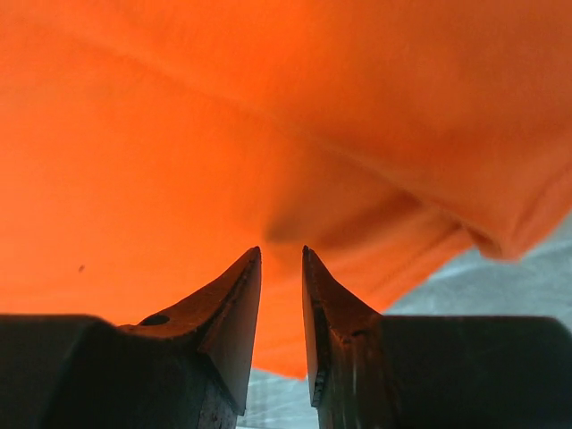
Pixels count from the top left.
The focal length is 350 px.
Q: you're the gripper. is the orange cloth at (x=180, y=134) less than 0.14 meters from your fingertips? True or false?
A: True
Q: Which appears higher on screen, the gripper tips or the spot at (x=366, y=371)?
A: The gripper tips
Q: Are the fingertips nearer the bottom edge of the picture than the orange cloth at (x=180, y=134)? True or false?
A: True
